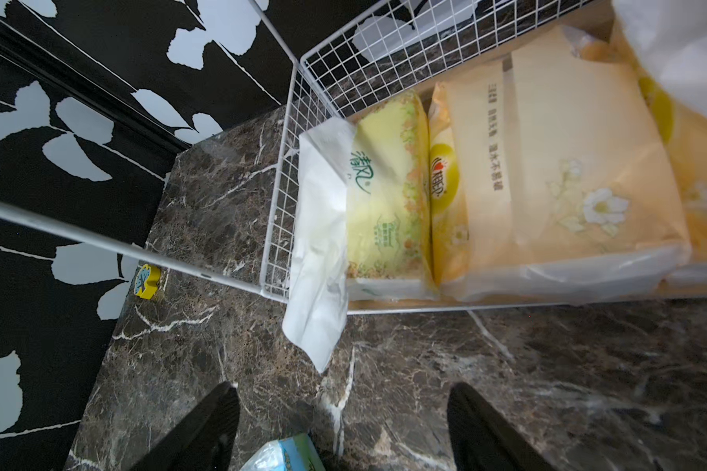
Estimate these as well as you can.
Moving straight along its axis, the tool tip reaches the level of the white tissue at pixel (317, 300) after 6 cm.
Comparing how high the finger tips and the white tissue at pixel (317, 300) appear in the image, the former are lower.
